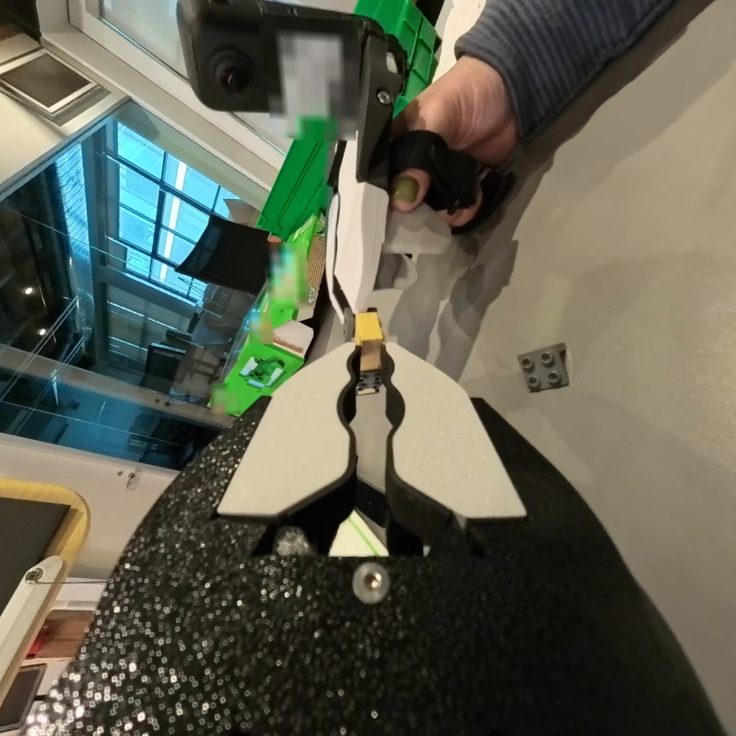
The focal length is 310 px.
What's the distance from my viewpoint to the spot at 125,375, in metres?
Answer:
4.629 metres
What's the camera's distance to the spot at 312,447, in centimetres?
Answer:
7.8 centimetres
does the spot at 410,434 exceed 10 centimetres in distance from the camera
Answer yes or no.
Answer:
no
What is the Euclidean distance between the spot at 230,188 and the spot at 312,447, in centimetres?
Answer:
468.1 centimetres
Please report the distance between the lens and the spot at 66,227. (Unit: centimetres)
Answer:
378.4 centimetres
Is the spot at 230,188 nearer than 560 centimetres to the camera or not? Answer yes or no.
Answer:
yes
